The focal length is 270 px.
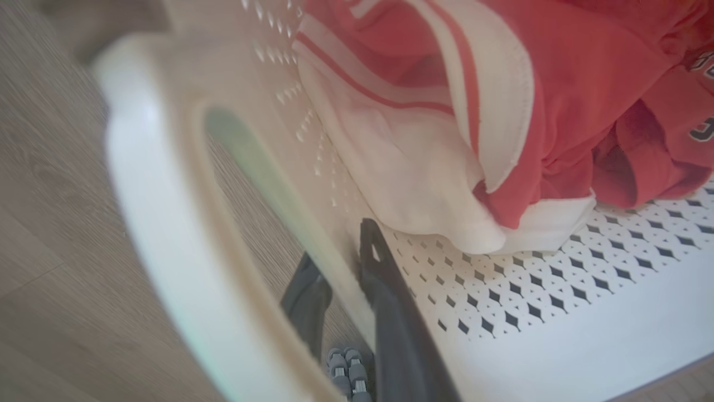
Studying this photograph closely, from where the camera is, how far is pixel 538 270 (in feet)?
0.511

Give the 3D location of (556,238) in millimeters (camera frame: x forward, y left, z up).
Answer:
(153, -116, -27)

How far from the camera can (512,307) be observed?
14.8cm

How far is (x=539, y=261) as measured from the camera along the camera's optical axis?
15.8 cm

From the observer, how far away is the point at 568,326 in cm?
13.6

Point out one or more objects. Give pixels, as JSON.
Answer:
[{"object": "white side handle", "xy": [161, 223]}]

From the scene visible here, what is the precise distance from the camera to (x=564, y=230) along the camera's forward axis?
0.150 m

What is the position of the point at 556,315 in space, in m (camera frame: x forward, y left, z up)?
(0.141, -0.108, -0.067)

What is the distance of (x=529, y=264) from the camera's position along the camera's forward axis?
0.158 m

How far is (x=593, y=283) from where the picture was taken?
0.474 feet

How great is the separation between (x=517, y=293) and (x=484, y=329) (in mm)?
29

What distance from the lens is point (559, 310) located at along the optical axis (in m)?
0.142
